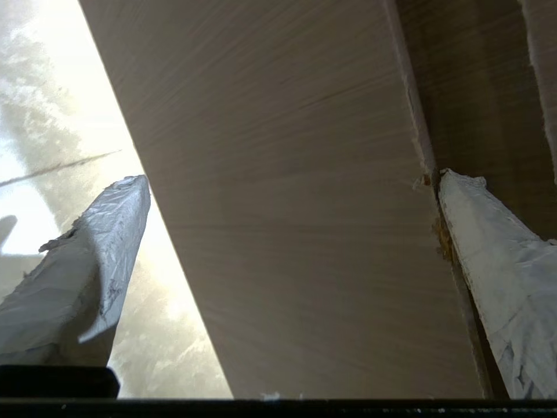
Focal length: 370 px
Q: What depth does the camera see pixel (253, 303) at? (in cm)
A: 23.6 centimeters
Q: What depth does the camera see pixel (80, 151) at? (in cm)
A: 48.2 centimeters
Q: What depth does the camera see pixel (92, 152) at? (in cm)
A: 48.9 centimeters
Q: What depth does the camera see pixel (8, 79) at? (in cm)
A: 43.9 centimeters
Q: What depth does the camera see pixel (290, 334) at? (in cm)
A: 21.5 centimeters
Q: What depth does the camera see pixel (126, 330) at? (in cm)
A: 50.4 centimeters
